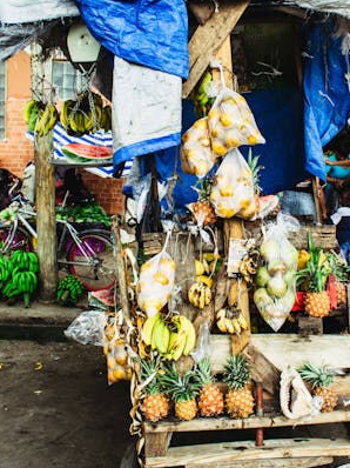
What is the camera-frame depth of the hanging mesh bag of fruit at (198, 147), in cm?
327.0
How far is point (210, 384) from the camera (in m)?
3.023
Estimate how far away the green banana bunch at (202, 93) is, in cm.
347.1
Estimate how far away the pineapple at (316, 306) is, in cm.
321.9
